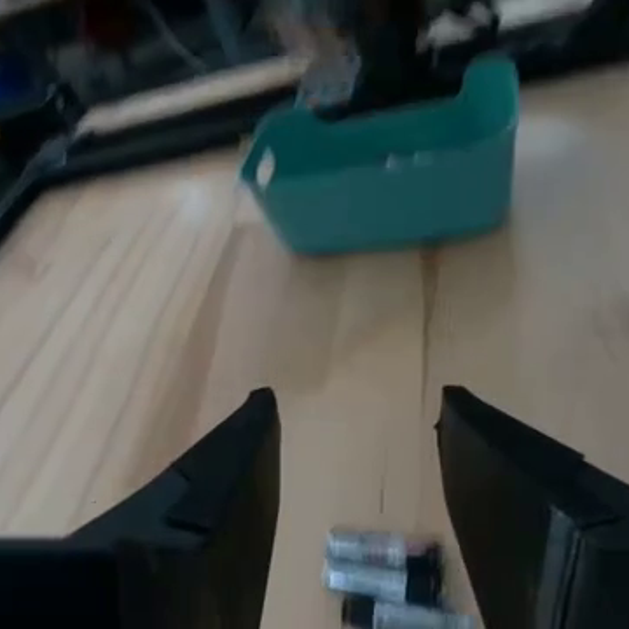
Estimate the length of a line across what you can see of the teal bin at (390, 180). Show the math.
Real size ≈ 13.6 cm
Edges: (257, 202), (514, 137)
Apparent size = sqrt((514 - 257)^2 + (202 - 137)^2) = 265 px
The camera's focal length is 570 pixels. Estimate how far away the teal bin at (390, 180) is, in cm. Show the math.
Depth = focal length * real size / apparent size = 570 * 13.6 / 265 = 29.3 cm
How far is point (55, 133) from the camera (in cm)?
222.2
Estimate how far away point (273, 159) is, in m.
0.373
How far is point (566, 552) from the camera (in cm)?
6.0
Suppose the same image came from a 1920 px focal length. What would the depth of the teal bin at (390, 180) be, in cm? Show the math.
Depth = focal length * real size / apparent size = 1920 * 13.6 / 265 = 98.5 cm
